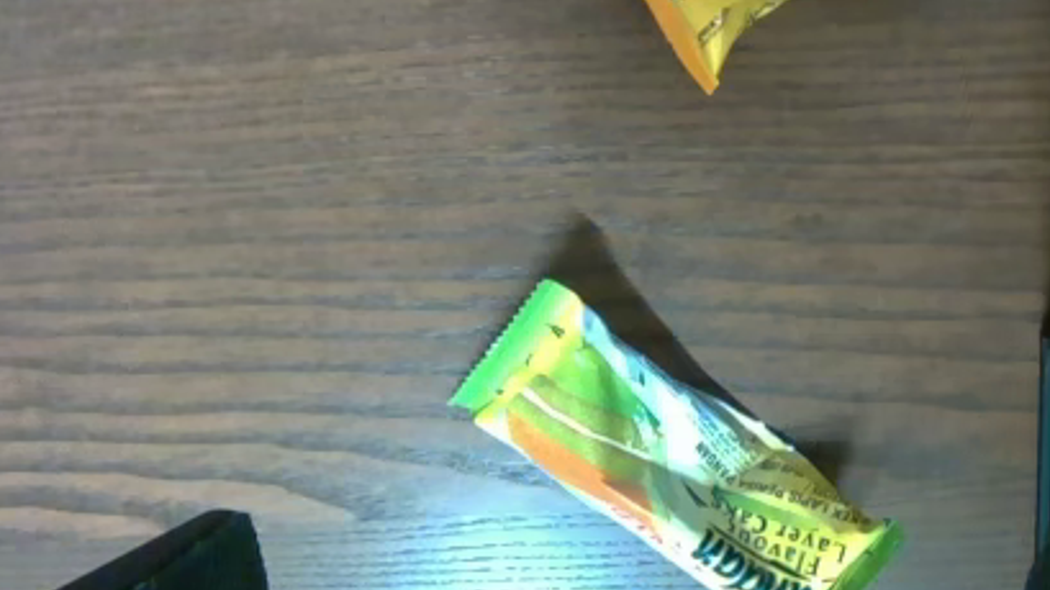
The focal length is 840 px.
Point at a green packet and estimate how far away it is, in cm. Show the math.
Location: (645, 445)
Edges: (629, 528), (728, 403)
Size in the image = √((728 - 629)² + (528 - 403)²) = 159 px
Actual size ≈ 4.5 cm
Distance from the camera = focal length × actual size / size in the image = 840 × 4.5 / 159 = 23.8 cm
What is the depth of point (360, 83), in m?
0.250
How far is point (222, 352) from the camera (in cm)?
25.2
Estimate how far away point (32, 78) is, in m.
0.253
